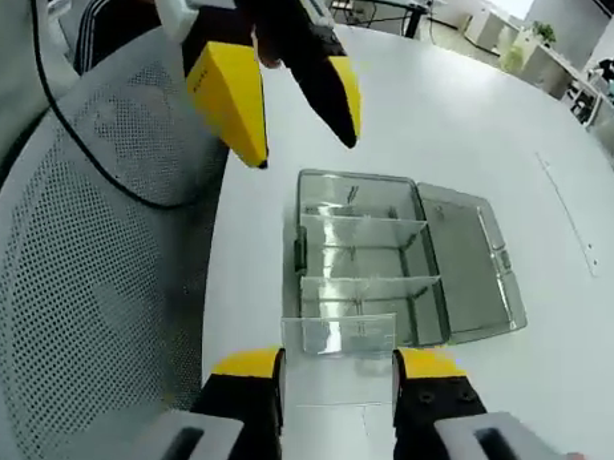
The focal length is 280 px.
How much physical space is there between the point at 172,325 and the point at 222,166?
19.8 cm

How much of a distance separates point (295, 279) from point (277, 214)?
7.1 centimetres

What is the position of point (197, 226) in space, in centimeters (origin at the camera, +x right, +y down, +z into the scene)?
(-11.6, -0.3, 28.1)

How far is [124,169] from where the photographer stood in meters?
0.205

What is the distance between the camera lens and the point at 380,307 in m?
0.240

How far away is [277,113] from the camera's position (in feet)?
1.207

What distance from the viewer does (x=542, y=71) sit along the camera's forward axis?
2249mm

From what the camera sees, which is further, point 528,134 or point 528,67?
point 528,67

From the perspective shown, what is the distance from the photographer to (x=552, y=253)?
0.966 feet

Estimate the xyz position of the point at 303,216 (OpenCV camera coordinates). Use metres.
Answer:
(-0.003, -0.011, 0.225)

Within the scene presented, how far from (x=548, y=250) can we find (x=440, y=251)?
0.224 meters

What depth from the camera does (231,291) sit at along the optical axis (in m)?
0.237

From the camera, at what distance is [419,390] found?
7.2cm

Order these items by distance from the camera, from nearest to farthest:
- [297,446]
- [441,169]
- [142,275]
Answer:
[297,446] < [142,275] < [441,169]

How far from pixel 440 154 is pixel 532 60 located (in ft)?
12.634

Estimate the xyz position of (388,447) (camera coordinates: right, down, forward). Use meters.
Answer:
(0.064, 0.183, 0.175)

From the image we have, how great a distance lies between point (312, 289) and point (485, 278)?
0.186 metres

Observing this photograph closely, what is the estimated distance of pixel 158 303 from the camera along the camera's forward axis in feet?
0.707

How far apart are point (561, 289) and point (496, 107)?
1.465ft

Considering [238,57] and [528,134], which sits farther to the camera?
[528,134]

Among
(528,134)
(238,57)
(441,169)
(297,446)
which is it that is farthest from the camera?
(528,134)

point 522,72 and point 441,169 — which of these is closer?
point 441,169

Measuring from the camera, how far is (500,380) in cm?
20.4
